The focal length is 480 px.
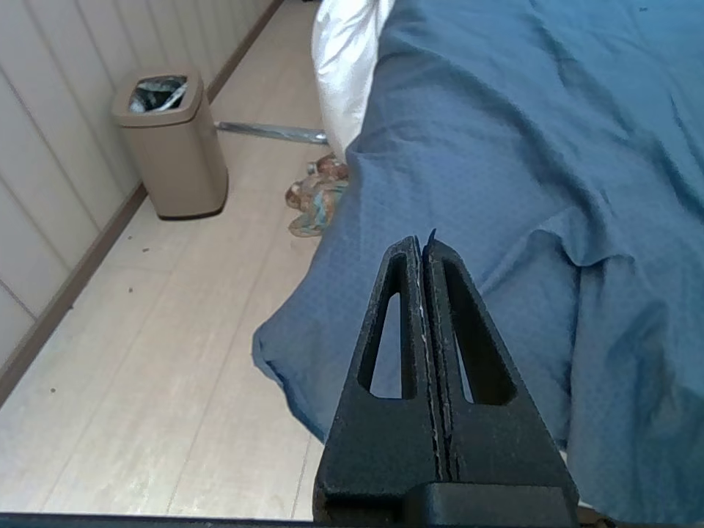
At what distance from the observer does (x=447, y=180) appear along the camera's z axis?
0.329 meters

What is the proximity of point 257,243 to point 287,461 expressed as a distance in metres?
0.549

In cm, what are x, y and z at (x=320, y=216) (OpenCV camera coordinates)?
(-7.8, -12.1, 121.7)

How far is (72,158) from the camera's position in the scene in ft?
3.295

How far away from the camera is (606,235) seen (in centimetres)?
29.6

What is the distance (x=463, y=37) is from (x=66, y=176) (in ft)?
2.853

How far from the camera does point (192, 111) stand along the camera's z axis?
3.546ft

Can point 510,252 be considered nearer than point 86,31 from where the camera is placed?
Yes

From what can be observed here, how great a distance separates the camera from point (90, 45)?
0.984 meters

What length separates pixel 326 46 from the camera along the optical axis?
0.908 m

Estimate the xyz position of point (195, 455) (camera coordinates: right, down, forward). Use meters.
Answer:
(-0.285, 0.349, 0.876)

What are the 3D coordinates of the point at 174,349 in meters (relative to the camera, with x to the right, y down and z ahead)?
(-0.374, 0.181, 1.023)

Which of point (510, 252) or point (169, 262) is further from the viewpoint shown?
point (169, 262)

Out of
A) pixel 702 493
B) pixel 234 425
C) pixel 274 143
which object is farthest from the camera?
pixel 274 143

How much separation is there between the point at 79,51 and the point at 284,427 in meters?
0.834

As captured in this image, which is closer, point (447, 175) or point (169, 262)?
point (447, 175)

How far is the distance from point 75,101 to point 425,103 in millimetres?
870

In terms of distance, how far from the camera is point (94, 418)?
93.6 cm

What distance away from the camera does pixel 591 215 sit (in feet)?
1.030

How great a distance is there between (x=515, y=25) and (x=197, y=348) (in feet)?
2.771

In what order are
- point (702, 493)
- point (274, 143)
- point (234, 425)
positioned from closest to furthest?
1. point (702, 493)
2. point (234, 425)
3. point (274, 143)

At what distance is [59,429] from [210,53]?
1.129 m

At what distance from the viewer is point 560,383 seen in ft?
0.969
